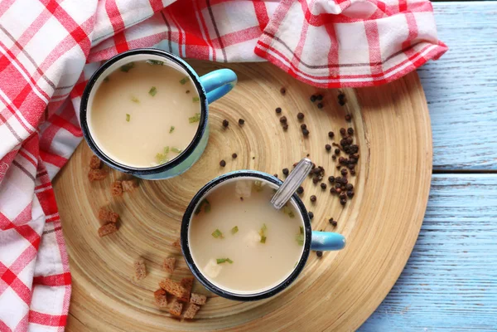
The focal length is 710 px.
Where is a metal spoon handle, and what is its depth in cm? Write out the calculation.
Location: (291, 183)
Edges: (274, 207), (309, 159)
Size in the image = sqrt((309 - 274)^2 + (207 - 159)^2) = 59 px
Physical size ≈ 3.9 cm
Distance from the camera = focal length * physical size / size in the image = 710 * 3.9 / 59 = 46.9 cm
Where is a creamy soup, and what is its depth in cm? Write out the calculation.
Location: (245, 237)
Edges: (200, 202), (291, 272)
Size in the image = sqrt((291 - 200)^2 + (272 - 202)^2) = 115 px
Physical size ≈ 7.8 cm
Distance from the camera = focal length * physical size / size in the image = 710 * 7.8 / 115 = 48.2 cm
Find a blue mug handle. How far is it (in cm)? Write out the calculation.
Location: (218, 83)
Edges: (206, 92), (234, 71)
Size in the image = sqrt((234 - 206)^2 + (92 - 71)^2) = 35 px
Physical size ≈ 2.4 cm
Distance from the camera = focal length * physical size / size in the image = 710 * 2.4 / 35 = 48.7 cm
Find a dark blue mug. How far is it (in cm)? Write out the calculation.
Location: (308, 233)
Edges: (182, 227), (345, 245)
Size in the image = sqrt((345 - 182)^2 + (245 - 227)^2) = 164 px
Physical size ≈ 10.8 cm
Distance from the camera = focal length * physical size / size in the image = 710 * 10.8 / 164 = 46.8 cm
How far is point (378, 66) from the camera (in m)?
0.524
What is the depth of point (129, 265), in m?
0.537
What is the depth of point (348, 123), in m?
0.543
